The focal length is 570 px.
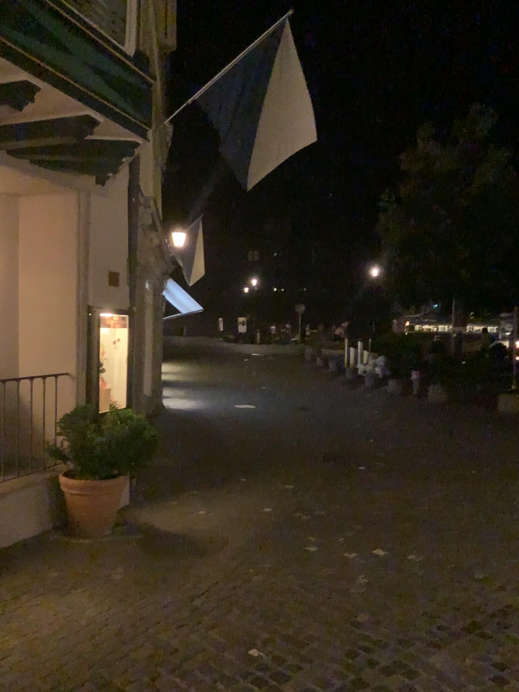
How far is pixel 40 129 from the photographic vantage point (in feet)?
12.3

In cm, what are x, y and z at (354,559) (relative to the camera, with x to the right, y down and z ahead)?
(72, 165, 430)

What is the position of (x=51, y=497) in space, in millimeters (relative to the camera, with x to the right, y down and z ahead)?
(-1741, 1336, 4832)

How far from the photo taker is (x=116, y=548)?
4.38 metres

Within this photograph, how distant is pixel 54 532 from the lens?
4.67 m

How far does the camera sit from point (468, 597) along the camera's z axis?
12.2 feet

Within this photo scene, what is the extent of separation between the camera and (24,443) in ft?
15.6

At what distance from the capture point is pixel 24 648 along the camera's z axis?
2.95 metres

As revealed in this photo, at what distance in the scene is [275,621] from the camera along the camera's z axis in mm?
3309

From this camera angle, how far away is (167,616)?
3.34 m

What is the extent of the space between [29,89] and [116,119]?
0.73 metres

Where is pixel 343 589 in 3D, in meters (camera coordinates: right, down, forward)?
(0.56, 1.65, 3.78)

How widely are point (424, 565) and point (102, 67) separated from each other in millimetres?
4111

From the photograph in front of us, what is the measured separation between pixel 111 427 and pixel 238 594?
5.71 ft

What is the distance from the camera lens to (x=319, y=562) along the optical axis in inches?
167
